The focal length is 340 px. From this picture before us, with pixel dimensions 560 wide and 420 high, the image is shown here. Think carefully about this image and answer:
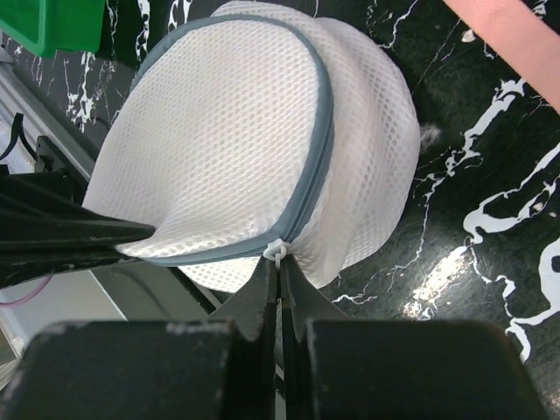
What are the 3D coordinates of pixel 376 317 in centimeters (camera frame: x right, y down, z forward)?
(6.5, 7.2, 23.9)

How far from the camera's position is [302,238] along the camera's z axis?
132 millimetres

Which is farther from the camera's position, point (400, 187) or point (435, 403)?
point (400, 187)

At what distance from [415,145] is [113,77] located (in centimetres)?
33.9

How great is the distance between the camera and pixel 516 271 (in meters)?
0.186

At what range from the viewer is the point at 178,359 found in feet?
0.101

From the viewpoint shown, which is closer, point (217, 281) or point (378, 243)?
point (217, 281)

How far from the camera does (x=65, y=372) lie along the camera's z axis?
30mm

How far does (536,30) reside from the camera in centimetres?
16.1

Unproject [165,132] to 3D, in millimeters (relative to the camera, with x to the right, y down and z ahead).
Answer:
(-62, -43, 181)

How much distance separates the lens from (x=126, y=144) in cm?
19.1

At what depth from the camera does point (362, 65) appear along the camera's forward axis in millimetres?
174

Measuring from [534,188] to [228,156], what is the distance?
156mm

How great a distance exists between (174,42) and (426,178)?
0.554ft

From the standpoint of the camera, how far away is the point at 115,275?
0.428 m

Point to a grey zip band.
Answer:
[315,149]

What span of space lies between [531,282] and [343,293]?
0.115m
